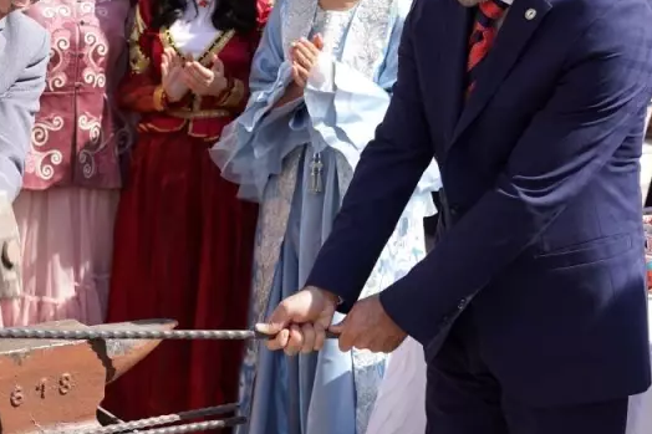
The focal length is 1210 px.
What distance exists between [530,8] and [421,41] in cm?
30

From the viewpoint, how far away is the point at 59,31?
11.9 feet

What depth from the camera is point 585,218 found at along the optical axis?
7.57 ft

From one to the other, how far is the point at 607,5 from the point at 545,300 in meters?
0.55

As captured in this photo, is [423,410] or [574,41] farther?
[423,410]

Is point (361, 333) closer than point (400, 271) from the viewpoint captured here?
Yes

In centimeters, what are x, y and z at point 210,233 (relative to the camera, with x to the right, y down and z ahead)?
(-36, 5, 376)

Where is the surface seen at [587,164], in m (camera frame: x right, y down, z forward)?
(0.47, -0.09, 2.23)

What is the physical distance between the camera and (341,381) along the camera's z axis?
353 cm

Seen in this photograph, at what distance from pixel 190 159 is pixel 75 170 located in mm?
363

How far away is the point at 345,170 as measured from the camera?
11.3ft

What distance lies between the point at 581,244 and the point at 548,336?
0.60 feet

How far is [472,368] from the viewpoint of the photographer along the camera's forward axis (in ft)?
8.10

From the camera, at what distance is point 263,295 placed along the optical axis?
367 centimetres

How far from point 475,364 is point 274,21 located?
4.99 feet

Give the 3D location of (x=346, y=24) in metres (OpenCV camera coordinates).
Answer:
(0.06, -0.56, 3.50)

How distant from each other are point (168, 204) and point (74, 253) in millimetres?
357

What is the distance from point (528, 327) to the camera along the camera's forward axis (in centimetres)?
231

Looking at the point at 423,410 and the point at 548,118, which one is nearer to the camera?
the point at 548,118

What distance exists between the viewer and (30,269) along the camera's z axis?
3.74 meters

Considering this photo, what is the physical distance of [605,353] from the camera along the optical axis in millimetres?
2329
